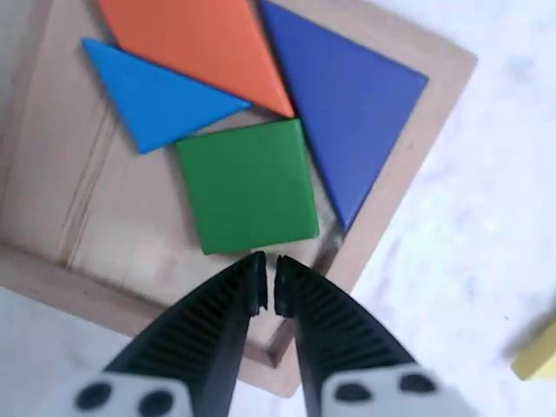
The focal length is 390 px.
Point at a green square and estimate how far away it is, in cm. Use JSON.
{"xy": [248, 177], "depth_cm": 10.7}
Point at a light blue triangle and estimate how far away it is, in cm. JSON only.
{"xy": [162, 106], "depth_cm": 10.3}
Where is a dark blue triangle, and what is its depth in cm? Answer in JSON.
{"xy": [354, 95], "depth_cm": 10.1}
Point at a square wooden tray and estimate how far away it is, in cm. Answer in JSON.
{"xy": [97, 208], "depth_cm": 11.9}
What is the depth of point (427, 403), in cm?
7.0
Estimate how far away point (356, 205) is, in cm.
11.0
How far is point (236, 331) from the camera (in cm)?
10.3
